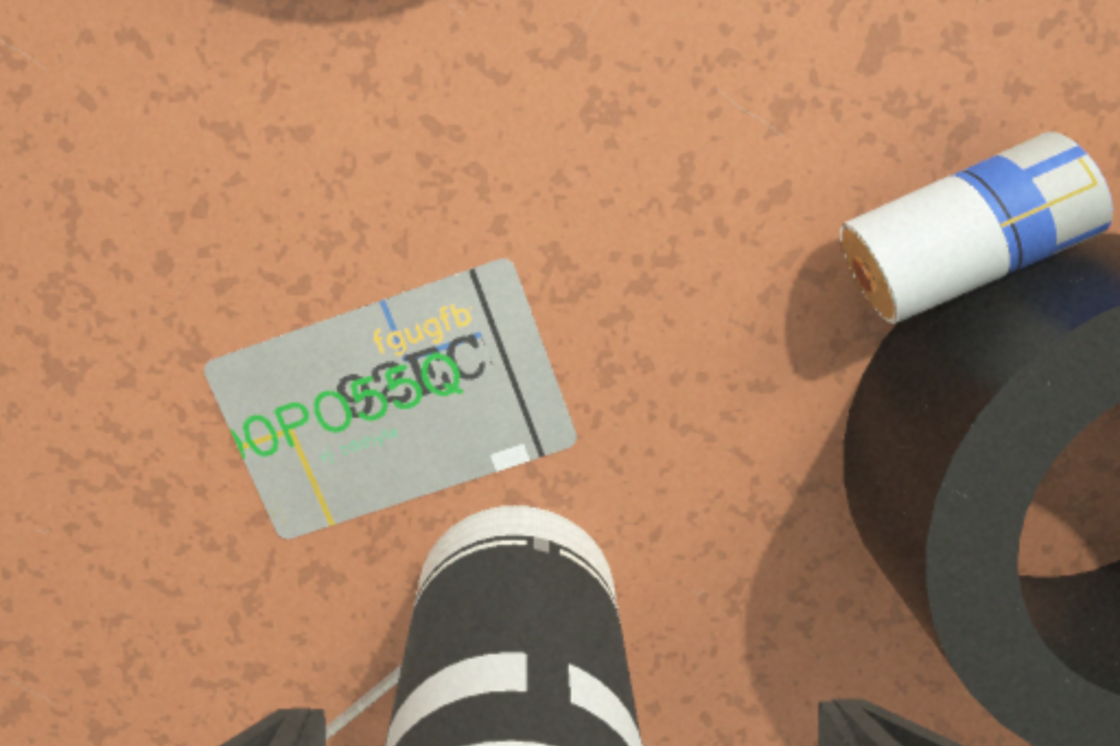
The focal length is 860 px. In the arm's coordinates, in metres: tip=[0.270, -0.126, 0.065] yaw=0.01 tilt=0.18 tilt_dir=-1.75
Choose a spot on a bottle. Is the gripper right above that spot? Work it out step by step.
Bottle: pixel (515, 698)
Going straight down, the gripper lands at: (549, 421)
Gap right in the picture ≈ -0.008 m
Gap up in the picture ≈ -0.024 m
Picture right, in the arm's axes = (cos(yaw), sin(yaw)) = (cos(0.01), sin(0.01)) = (1.000, 0.010)
Picture up, in the arm's axes = (-sin(yaw), cos(yaw)) = (-0.010, 1.000)
Move = gap right × picture right + gap up × picture up = -0.008 × (1.000, 0.010) + (-0.024) × (-0.010, 1.000) = (-0.008, -0.024) m
Target = tip + move = (0.270, -0.126) + (-0.008, -0.024) = (0.262, -0.150) m
Length of the move = √((-0.008)² + (-0.024)²) = 0.025 m
Lined up (within 0.02 m)? 0.025 ≥ 0.02, so no
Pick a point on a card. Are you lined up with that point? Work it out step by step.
Card: pixel (392, 399)
Going straight down, the gripper lands at: (549, 421)
Gap right in the picture ≈ -0.041 m
Gap up in the picture ≈ 0.006 m
Picture right, in the arm's axes = (cos(yaw), sin(yaw)) = (cos(0.01), sin(0.01)) = (1.000, 0.010)
Picture up, in the arm's axes = (-sin(yaw), cos(yaw)) = (-0.010, 1.000)
Move = gap right × picture right + gap up × picture up = -0.041 × (1.000, 0.010) + 0.006 × (-0.010, 1.000) = (-0.041, 0.006) m
Target = tip + move = (0.270, -0.126) + (-0.041, 0.006) = (0.229, -0.120) m
Length of the move = √((-0.041)² + 0.006²) = 0.041 m
Lined up (within 0.02 m)? 0.041 ≥ 0.02, so no
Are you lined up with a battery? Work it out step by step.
Battery: pixel (976, 226)
Going straight down, the gripper lands at: (549, 421)
Gap right in the picture ≈ 0.093 m
Gap up in the picture ≈ 0.056 m
Picture right, in the arm's axes = (cos(yaw), sin(yaw)) = (cos(0.01), sin(0.01)) = (1.000, 0.010)
Picture up, in the arm's axes = (-sin(yaw), cos(yaw)) = (-0.010, 1.000)
Move = gap right × picture right + gap up × picture up = 0.093 × (1.000, 0.010) + 0.056 × (-0.010, 1.000) = (0.092, 0.057) m
Target = tip + move = (0.270, -0.126) + (0.092, 0.057) = (0.362, -0.069) m
Length of the move = √(0.092² + 0.057²) = 0.108 m
Lined up (within 0.02 m)? 0.108 ≥ 0.02, so no
